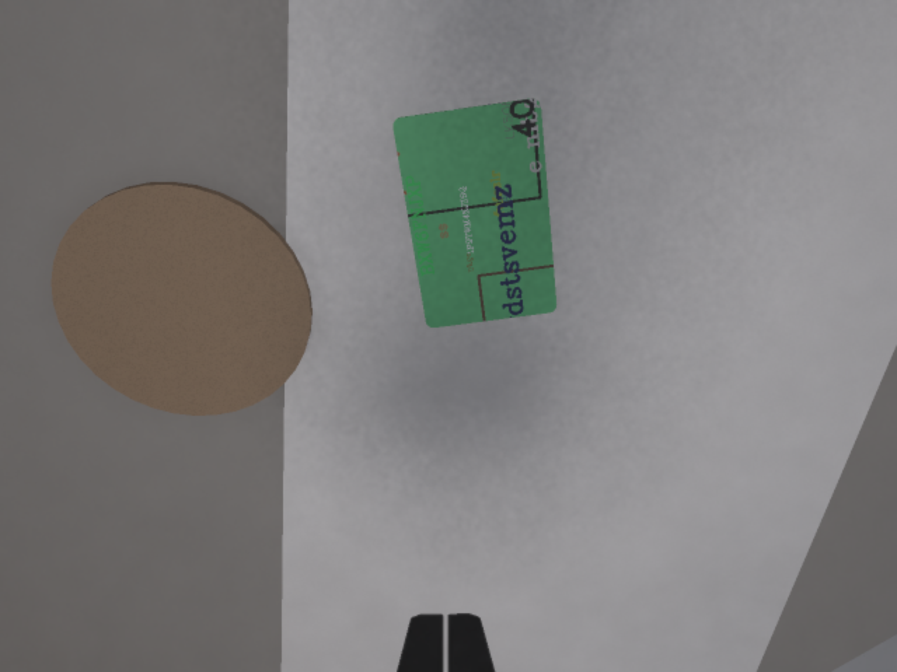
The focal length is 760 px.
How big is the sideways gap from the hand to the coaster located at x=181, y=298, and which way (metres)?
left by 0.104 metres
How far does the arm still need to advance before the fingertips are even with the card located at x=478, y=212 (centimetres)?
18.4 centimetres
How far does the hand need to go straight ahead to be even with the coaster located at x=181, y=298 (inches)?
7.1 inches
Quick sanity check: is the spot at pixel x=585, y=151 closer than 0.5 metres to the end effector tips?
yes
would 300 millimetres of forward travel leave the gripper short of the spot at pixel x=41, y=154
no
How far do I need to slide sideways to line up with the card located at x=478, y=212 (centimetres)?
right by 1.3 centimetres
